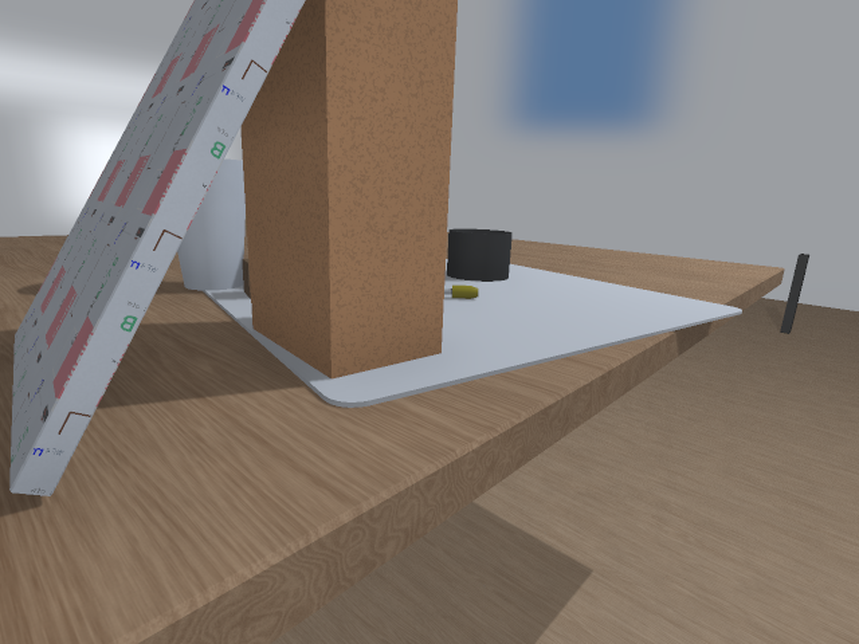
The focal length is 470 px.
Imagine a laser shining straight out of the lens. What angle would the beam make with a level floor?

15 deg

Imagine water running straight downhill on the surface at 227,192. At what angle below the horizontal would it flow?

84 deg

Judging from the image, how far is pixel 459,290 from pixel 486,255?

10.5 centimetres

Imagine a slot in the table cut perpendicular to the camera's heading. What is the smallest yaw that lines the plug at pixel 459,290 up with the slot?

1 deg

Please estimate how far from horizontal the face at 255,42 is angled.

90 deg

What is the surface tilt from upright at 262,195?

0 deg

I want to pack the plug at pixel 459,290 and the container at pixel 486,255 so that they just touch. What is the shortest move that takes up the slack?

8.7 centimetres

